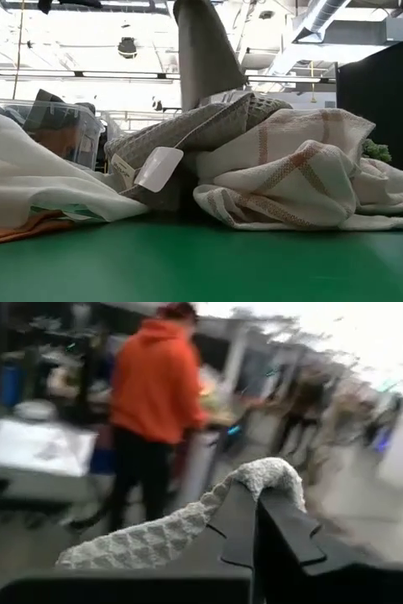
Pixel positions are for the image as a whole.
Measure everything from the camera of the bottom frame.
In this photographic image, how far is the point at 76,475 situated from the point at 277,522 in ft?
3.04

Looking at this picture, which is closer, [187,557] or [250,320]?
[187,557]

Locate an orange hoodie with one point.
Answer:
(152, 393)

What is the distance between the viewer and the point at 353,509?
3.96m

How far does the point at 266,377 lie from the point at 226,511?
457.9cm

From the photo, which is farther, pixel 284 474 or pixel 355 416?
pixel 355 416

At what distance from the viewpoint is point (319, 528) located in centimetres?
7.4

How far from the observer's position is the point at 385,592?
0.04 metres

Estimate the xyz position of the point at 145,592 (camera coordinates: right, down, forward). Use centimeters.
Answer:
(-0.6, 1.4, 3.4)

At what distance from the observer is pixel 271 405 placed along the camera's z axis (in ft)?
14.80

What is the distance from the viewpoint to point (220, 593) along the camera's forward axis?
0.112ft

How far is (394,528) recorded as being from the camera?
12.409 feet

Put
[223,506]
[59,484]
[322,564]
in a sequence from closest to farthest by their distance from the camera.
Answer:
[322,564] → [223,506] → [59,484]

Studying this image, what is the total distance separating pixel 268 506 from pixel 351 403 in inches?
186.28

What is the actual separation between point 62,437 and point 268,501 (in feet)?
3.82

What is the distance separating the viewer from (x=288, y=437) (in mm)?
4702

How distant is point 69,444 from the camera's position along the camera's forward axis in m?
1.11

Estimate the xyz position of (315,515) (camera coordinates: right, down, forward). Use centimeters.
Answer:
(125.3, 68.7, 362.8)
